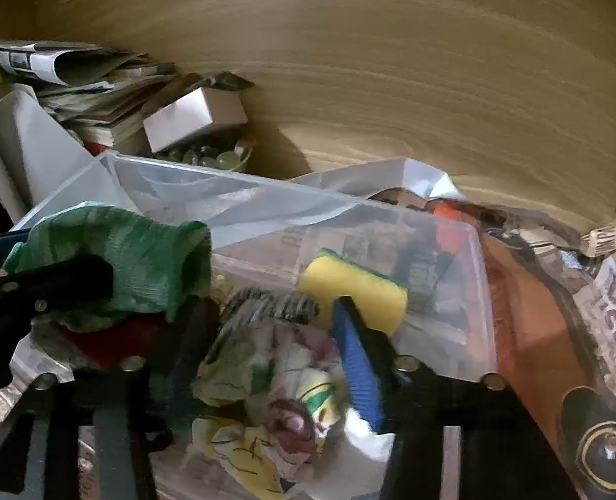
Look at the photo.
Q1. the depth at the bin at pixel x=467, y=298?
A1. 5.4 inches

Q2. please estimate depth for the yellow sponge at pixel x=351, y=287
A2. 6.7 inches

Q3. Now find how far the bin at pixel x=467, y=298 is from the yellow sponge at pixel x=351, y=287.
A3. 2.5 inches

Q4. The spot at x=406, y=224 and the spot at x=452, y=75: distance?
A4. 6.0 inches

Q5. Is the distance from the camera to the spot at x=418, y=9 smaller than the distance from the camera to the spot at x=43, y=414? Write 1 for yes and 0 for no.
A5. 0

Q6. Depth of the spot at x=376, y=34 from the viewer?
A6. 8.1 inches

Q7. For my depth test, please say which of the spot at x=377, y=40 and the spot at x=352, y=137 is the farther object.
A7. The spot at x=352, y=137

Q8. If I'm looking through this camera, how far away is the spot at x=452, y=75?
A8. 8.3 inches

